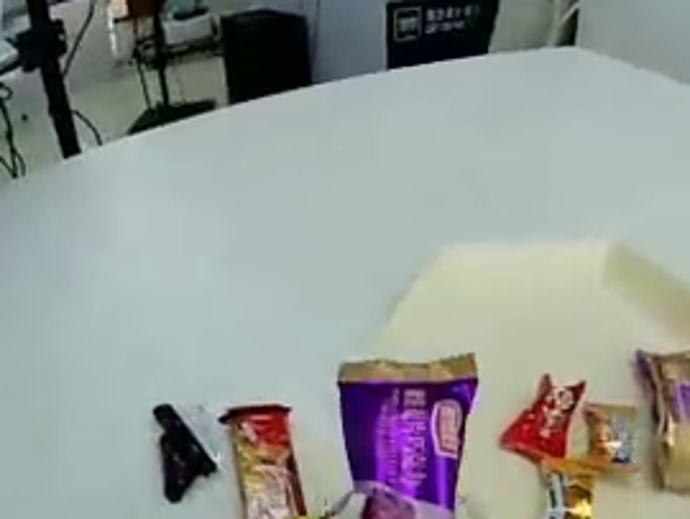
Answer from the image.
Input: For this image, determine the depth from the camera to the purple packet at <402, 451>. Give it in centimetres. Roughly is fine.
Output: Close to 13 centimetres.
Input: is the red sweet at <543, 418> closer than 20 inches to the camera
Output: Yes.
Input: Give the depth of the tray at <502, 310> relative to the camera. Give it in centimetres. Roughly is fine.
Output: It's about 30 centimetres away.
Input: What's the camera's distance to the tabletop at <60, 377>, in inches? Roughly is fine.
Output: It's 11 inches away.
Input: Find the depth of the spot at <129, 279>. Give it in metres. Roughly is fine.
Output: Looks like 0.36 metres.
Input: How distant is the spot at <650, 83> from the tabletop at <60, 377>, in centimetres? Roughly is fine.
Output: They're about 87 centimetres apart.
